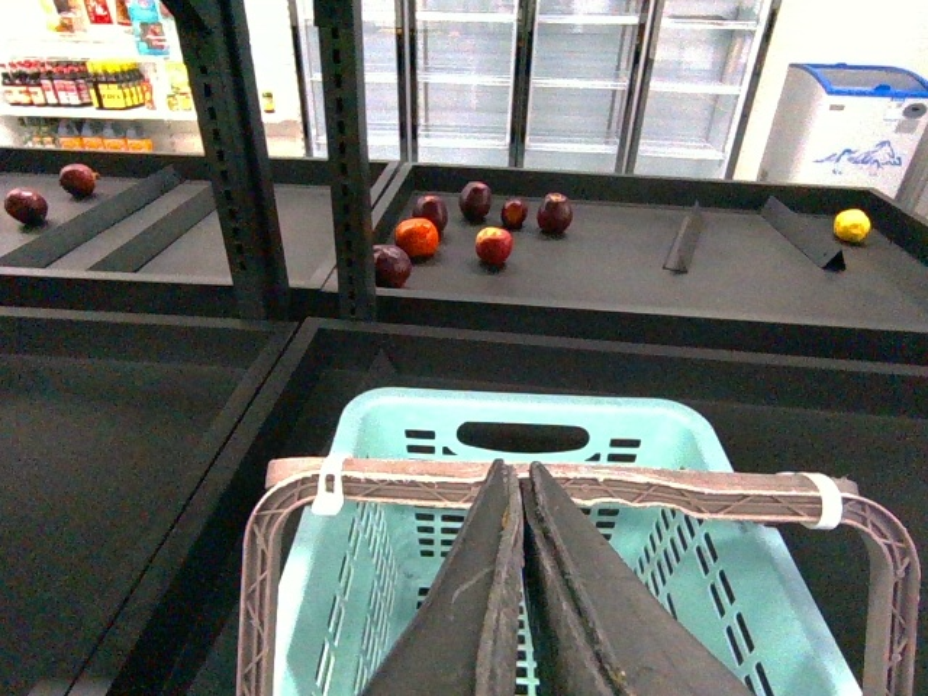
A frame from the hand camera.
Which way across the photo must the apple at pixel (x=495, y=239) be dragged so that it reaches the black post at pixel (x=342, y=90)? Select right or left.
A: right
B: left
B: left
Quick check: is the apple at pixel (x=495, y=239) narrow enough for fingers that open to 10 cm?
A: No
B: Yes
B: Yes
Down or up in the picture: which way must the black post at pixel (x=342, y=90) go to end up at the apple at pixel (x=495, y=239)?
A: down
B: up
A: down
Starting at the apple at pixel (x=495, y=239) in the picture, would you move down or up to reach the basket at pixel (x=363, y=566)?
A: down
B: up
A: down
